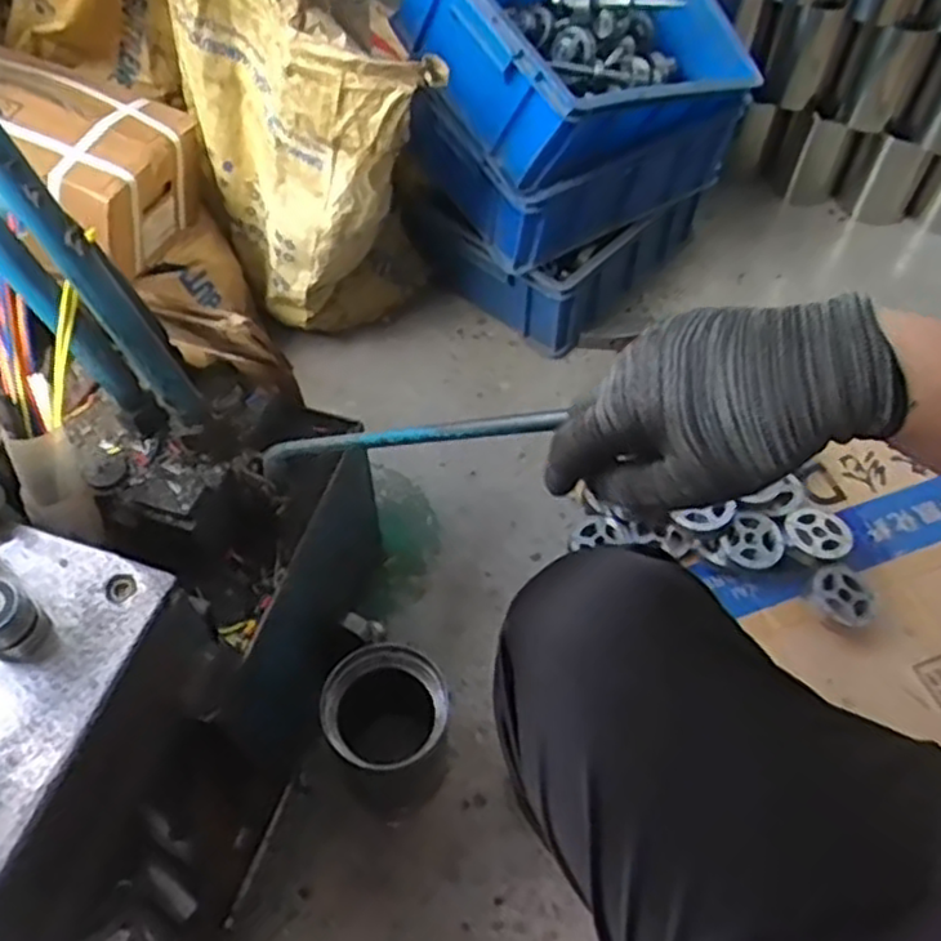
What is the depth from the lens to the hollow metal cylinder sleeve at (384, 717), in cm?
86.1
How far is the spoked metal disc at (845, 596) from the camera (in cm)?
100.2
